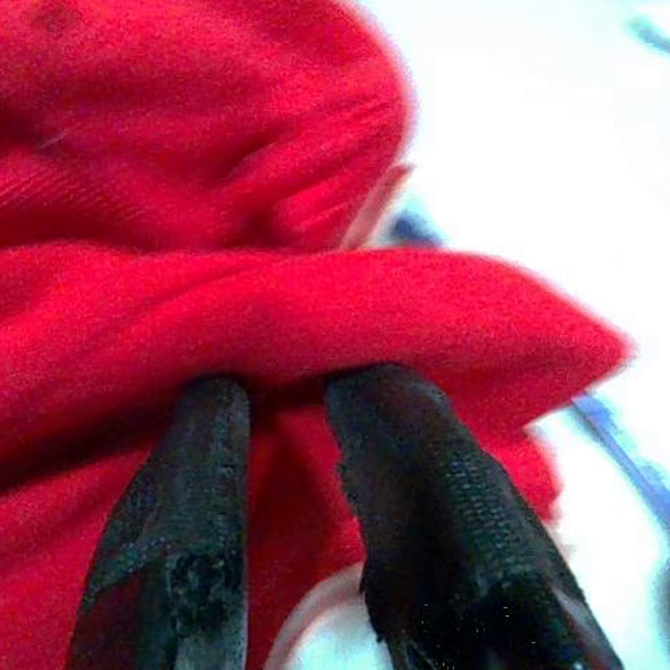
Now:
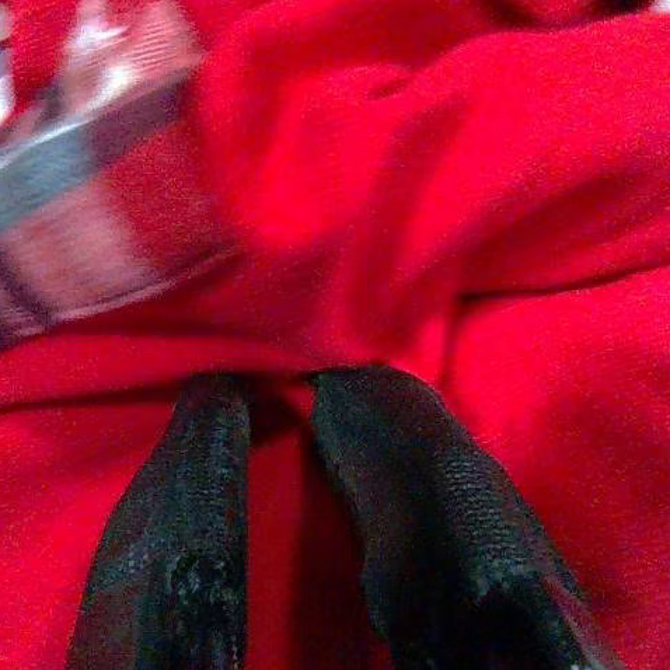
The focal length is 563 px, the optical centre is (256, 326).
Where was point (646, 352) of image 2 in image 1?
hidden
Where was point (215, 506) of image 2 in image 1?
on the gripper
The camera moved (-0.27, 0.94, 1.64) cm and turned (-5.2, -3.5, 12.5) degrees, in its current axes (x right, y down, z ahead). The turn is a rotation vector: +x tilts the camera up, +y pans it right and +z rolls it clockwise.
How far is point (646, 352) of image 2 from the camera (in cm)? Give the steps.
Match in image 1: hidden, so can't triangulate
Depth ≈ 7.6 cm
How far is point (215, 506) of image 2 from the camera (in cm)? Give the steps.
Match in image 1: it moves with the camera, so can't triangulate
Depth ≈ 6.4 cm
